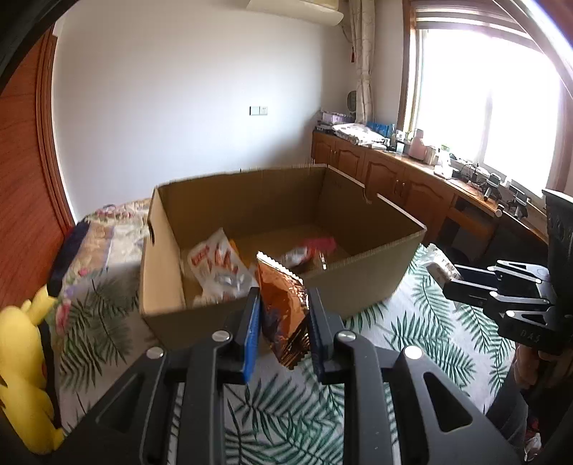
Q: Estimate the camera's range to the spot at 320,59.
Options: 1.07 m | 1.62 m
A: 1.62 m
Q: Estimate the camera's range to the spot at 155,238.
Options: 0.67 m | 0.12 m | 0.21 m | 0.38 m
A: 0.21 m
Q: Estimate the camera's range to the spot at 437,236.
Options: 1.90 m | 1.14 m | 0.68 m | 3.19 m
A: 1.14 m
Q: Estimate the camera's range to the spot at 104,204.
Options: 1.52 m | 4.99 m | 2.76 m | 9.03 m
A: 1.52 m
Q: Estimate the camera's range to the spot at 194,106.
Options: 1.49 m | 0.59 m | 0.94 m | 0.37 m
A: 1.49 m
Q: Estimate the camera's range to the spot at 403,104.
Options: 0.92 m | 2.21 m | 1.42 m | 3.43 m
A: 1.42 m
